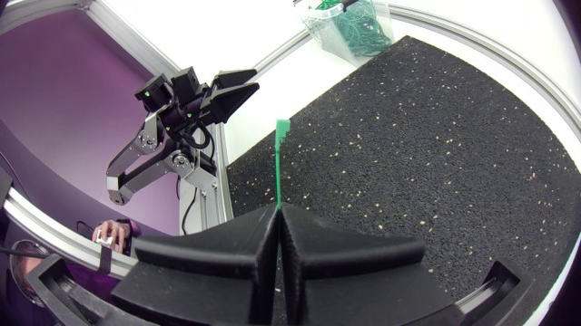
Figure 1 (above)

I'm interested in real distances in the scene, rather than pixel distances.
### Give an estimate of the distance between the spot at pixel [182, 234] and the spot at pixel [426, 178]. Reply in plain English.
From the spot at pixel [182, 234] to the spot at pixel [426, 178] it is 22.7 inches.

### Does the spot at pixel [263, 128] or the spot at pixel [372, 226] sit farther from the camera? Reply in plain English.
Measured from the camera, the farther of the spot at pixel [263, 128] and the spot at pixel [372, 226] is the spot at pixel [263, 128].

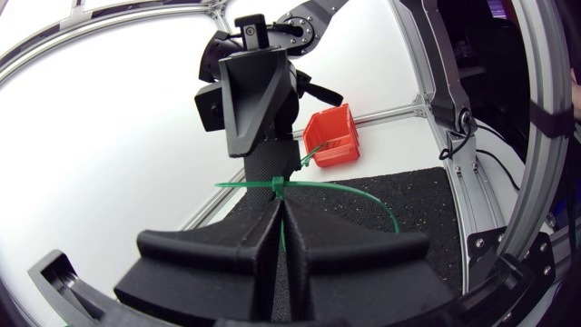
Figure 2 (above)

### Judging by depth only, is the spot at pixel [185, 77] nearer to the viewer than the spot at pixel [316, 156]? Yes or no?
No

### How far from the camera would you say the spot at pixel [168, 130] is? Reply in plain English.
The distance from the camera to the spot at pixel [168, 130] is 24.1 inches.

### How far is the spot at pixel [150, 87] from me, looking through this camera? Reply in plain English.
From where the picture was taken, the spot at pixel [150, 87] is about 22.4 inches away.

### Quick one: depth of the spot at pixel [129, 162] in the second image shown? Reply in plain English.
The distance between the camera and the spot at pixel [129, 162] in the second image shown comes out to 19.3 inches.

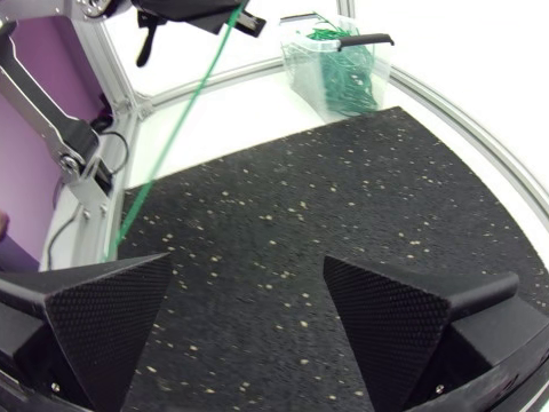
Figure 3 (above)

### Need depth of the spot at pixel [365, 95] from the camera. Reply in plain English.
The depth at the spot at pixel [365, 95] is 17.9 inches.

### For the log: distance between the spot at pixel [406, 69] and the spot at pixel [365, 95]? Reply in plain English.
The estimated distance from the spot at pixel [365, 95] to the spot at pixel [406, 69] is 9.7 inches.

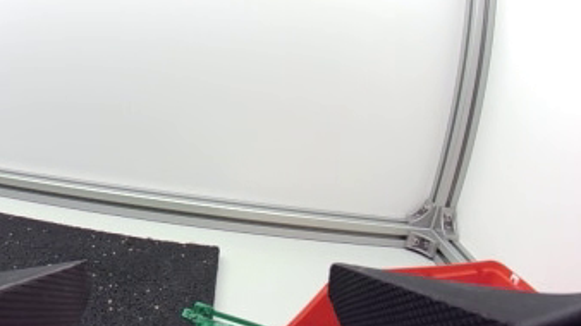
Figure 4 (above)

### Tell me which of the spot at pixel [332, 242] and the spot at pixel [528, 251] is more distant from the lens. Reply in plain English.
Between the spot at pixel [332, 242] and the spot at pixel [528, 251], the more distant from the lens is the spot at pixel [332, 242].

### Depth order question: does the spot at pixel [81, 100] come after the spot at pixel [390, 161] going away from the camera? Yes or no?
No

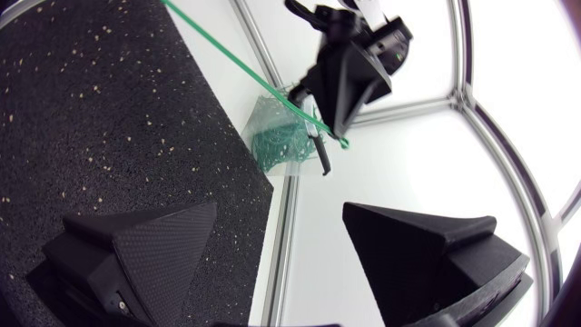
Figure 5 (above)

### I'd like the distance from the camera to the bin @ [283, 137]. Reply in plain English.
The range from the camera to the bin @ [283, 137] is 17.6 inches.

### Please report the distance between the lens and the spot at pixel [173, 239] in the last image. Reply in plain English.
As far as I can tell, the spot at pixel [173, 239] in the last image is 2.4 inches from the camera.

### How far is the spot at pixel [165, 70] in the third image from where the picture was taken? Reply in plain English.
The distance between the lens and the spot at pixel [165, 70] in the third image is 25.0 inches.

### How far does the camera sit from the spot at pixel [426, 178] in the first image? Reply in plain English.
From the lens, the spot at pixel [426, 178] in the first image is about 9.3 inches away.

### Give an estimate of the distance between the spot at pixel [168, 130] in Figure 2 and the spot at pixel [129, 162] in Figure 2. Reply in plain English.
The direct distance between the spot at pixel [168, 130] in Figure 2 and the spot at pixel [129, 162] in Figure 2 works out to 6.8 inches.

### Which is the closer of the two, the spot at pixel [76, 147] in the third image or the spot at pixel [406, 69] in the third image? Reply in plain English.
Out of the spot at pixel [76, 147] in the third image and the spot at pixel [406, 69] in the third image, closest to the camera is the spot at pixel [76, 147] in the third image.

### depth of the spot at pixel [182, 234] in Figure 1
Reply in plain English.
The distance from the camera to the spot at pixel [182, 234] in Figure 1 is 19.5 inches.

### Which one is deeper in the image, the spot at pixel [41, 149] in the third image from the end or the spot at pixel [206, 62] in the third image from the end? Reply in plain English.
Between the spot at pixel [206, 62] in the third image from the end and the spot at pixel [41, 149] in the third image from the end, the greater distance from the camera belongs to the spot at pixel [41, 149] in the third image from the end.

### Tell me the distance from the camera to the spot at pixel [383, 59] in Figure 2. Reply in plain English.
The spot at pixel [383, 59] in Figure 2 appears at a camera distance of 25.3 inches.

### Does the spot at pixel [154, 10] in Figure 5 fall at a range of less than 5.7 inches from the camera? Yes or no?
No

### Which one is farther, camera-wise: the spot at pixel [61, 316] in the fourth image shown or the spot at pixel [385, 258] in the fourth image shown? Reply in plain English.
Seen from the camera, of the spot at pixel [61, 316] in the fourth image shown and the spot at pixel [385, 258] in the fourth image shown the further one is the spot at pixel [385, 258] in the fourth image shown.

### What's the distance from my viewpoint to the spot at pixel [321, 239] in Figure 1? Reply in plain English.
Seen from the camera, the spot at pixel [321, 239] in Figure 1 lies at a depth of 2.1 inches.

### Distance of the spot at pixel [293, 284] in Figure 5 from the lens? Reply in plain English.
Measured from the camera, the spot at pixel [293, 284] in Figure 5 is 18.2 inches away.

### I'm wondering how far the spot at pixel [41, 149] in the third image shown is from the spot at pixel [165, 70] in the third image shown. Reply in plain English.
Between the spot at pixel [165, 70] in the third image shown and the spot at pixel [41, 149] in the third image shown, the distance is 53.1 inches.

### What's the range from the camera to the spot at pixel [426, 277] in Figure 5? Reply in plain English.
The spot at pixel [426, 277] in Figure 5 has a depth from the camera of 1.6 inches.

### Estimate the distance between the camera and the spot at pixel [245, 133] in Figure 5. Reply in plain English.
The depth of the spot at pixel [245, 133] in Figure 5 is 18.7 inches.

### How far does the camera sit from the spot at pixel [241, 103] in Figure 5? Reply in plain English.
From where the picture was taken, the spot at pixel [241, 103] in Figure 5 is about 19.8 inches away.

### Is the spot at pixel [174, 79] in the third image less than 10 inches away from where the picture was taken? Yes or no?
No

